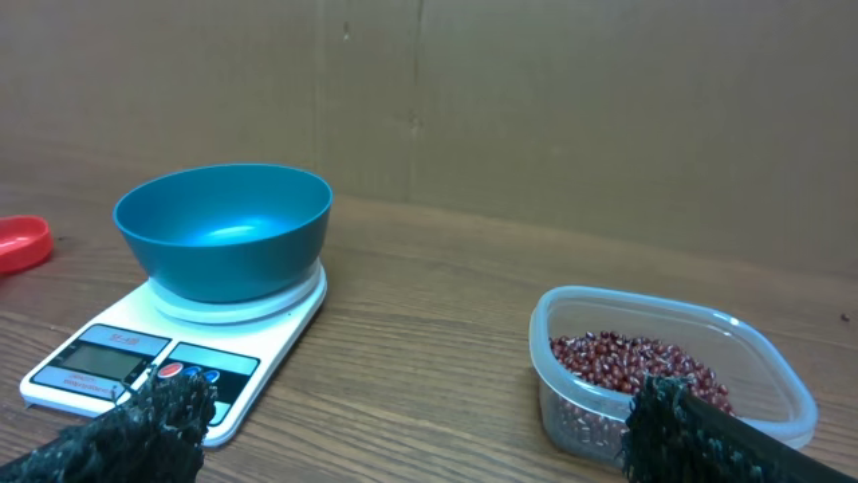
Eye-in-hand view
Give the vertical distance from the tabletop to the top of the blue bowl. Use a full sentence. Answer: The top of the blue bowl is 104 millimeters above the tabletop.
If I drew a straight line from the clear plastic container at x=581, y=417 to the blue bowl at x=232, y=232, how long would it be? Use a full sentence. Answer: A string stretched from the clear plastic container at x=581, y=417 to the blue bowl at x=232, y=232 would measure 349 millimeters.
